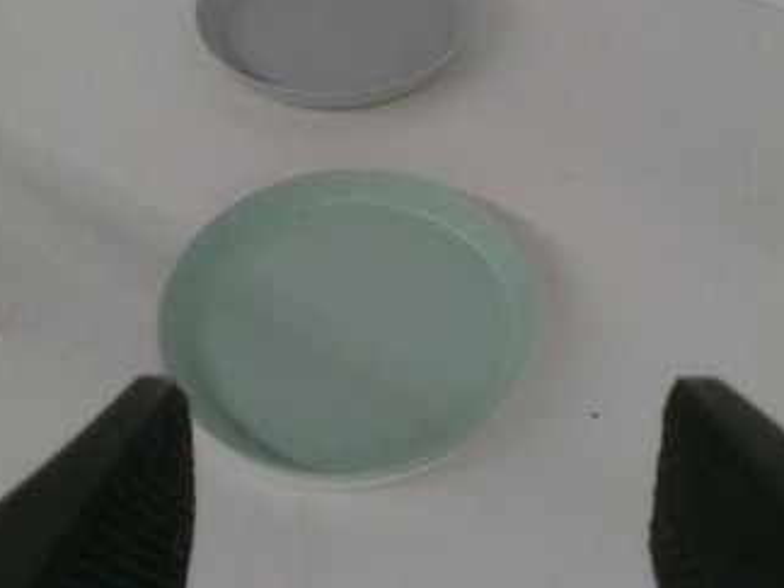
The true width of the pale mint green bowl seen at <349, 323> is 18.3 cm.
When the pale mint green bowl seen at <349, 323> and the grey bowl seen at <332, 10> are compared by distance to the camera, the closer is the pale mint green bowl.
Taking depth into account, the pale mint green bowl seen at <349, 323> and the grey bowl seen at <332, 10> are 25.5 cm apart.
